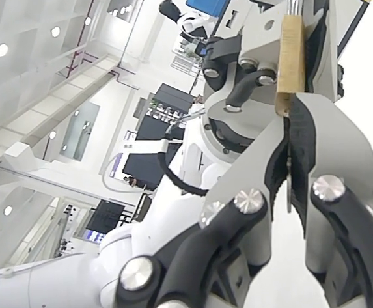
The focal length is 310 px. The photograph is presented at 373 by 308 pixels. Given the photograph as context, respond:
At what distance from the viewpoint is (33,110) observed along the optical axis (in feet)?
18.578

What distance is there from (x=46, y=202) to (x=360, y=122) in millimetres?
6341

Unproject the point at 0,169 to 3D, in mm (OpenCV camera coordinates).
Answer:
(-2406, 174, 4880)

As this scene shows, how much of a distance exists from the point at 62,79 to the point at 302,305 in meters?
6.493

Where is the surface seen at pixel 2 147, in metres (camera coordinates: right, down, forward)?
(-2.456, -0.124, 4.977)

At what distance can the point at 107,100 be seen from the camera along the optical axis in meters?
6.218

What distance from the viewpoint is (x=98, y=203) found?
4965 millimetres

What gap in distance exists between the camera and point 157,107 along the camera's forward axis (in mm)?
4241

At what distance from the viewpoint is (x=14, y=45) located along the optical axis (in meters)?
4.955

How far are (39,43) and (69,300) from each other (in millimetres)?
5764

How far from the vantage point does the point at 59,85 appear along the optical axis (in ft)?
20.105

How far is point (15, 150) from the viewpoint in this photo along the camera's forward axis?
481.1 cm

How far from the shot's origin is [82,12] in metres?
5.967

